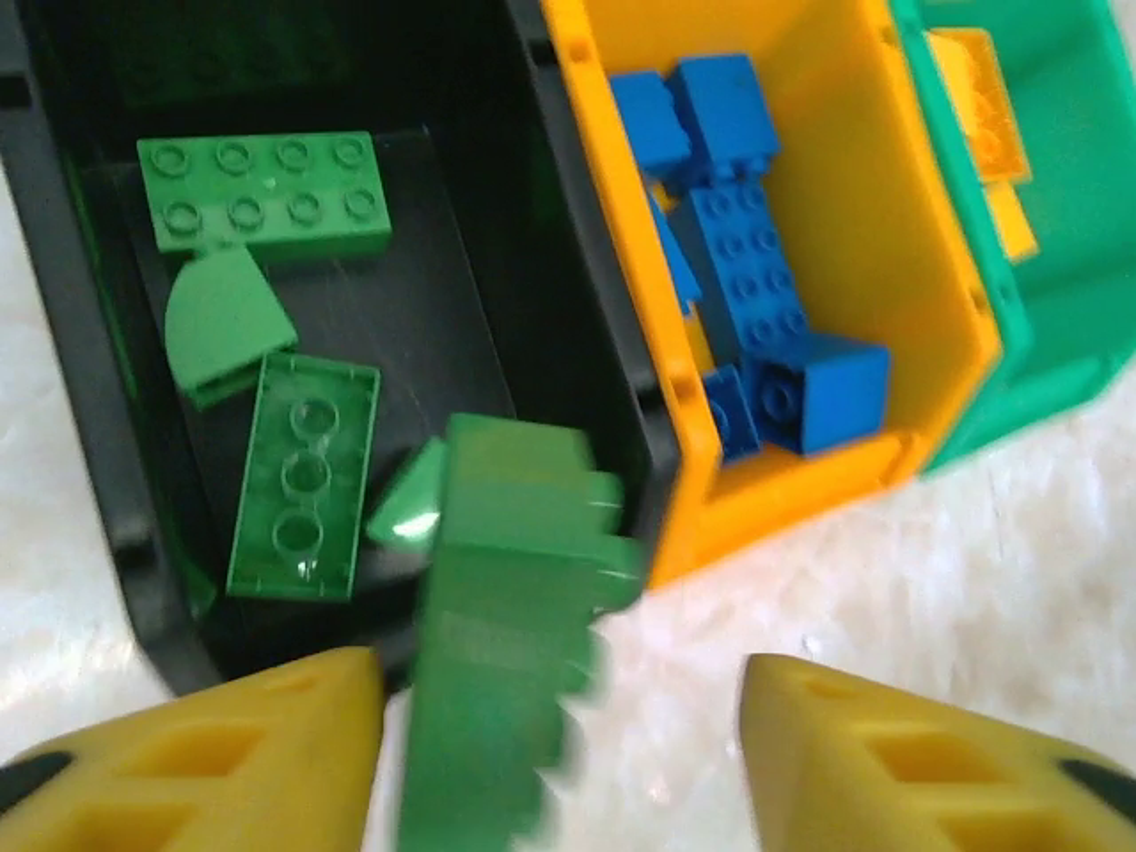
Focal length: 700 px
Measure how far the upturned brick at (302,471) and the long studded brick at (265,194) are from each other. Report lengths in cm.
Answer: 7.9 centimetres
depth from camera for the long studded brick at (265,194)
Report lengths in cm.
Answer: 19.6 centimetres
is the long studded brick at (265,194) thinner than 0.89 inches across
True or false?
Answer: false
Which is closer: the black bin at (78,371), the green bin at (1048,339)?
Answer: the black bin
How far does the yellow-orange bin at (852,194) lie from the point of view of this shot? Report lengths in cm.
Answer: 23.6 centimetres
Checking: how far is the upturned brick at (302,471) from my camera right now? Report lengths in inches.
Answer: 7.4 inches
